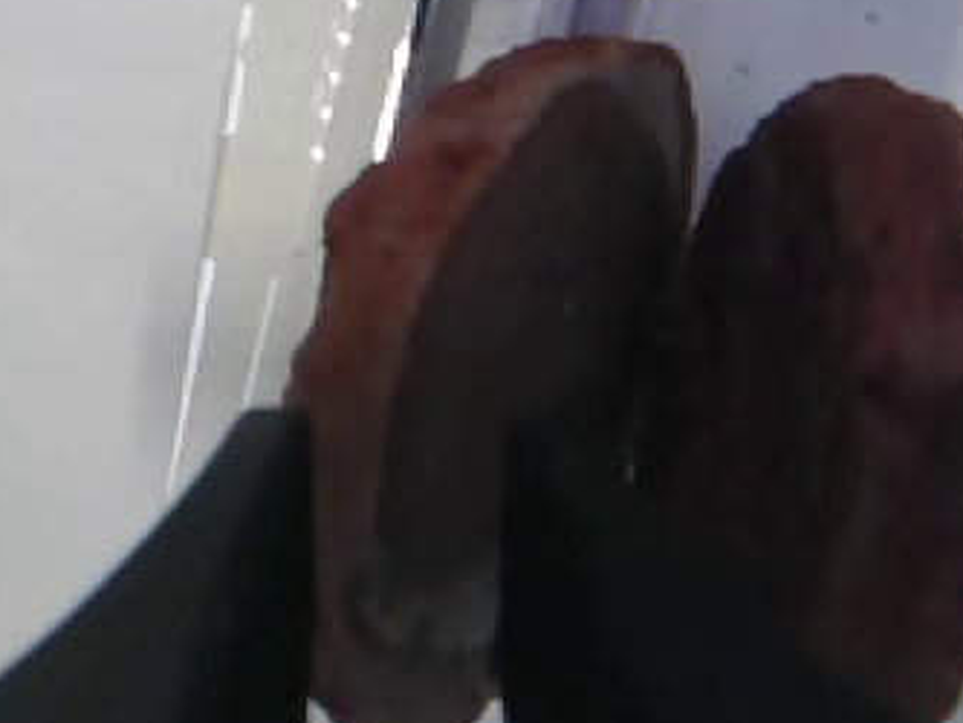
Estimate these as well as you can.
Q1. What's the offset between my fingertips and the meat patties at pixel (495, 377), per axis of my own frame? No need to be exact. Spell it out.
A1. Right by zero inches, up by zero inches, forward by one inch.

